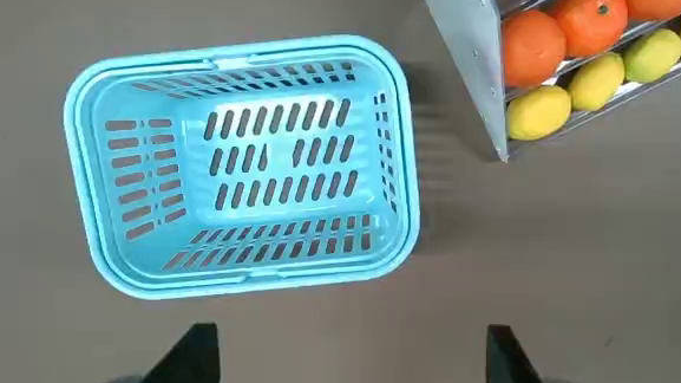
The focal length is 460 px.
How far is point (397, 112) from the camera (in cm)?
42.7
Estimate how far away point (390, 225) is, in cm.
49.8
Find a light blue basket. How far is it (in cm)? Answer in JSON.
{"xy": [240, 168], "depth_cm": 60.9}
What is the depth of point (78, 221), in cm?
61.4
